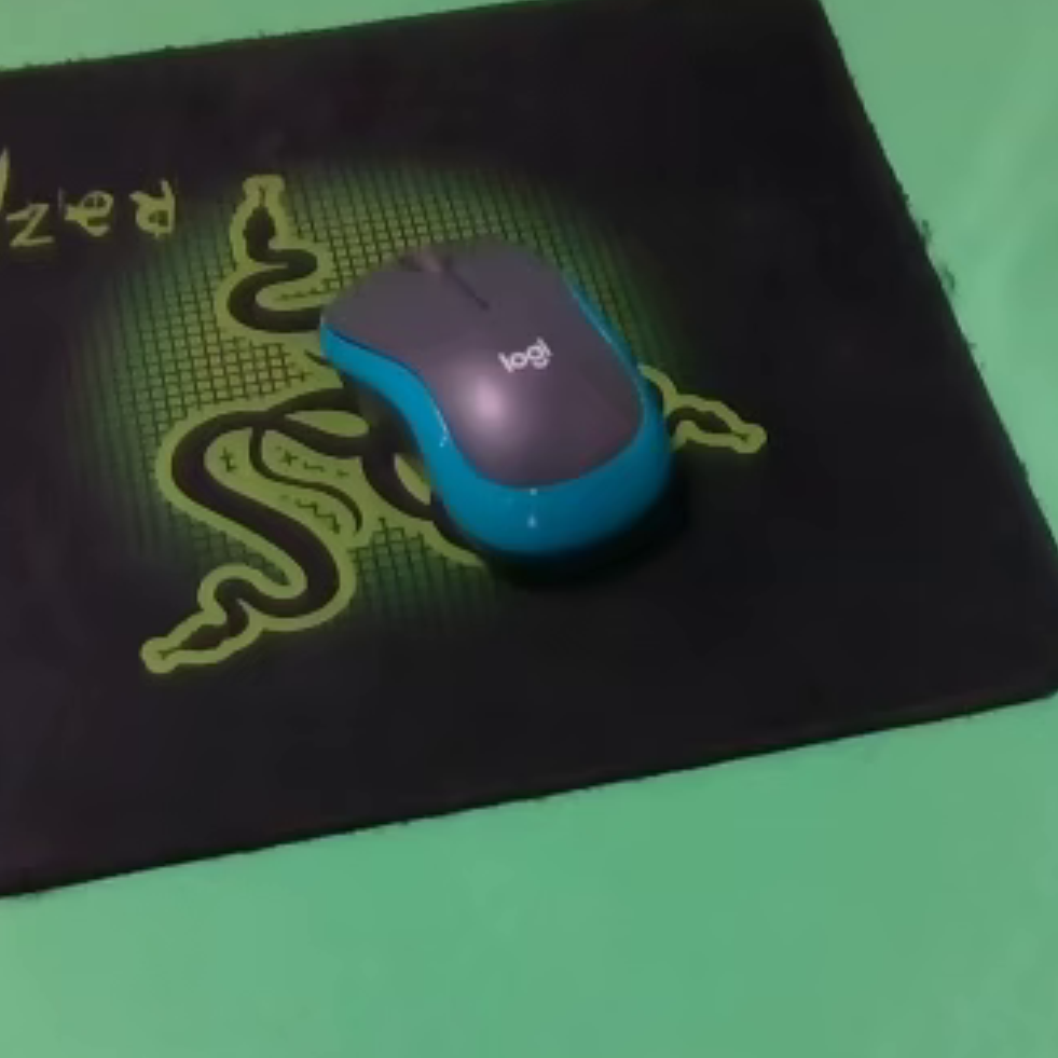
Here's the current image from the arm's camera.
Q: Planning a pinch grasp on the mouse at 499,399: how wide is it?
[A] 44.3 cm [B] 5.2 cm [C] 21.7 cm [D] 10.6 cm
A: B
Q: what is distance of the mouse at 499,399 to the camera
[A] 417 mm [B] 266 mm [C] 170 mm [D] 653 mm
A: A
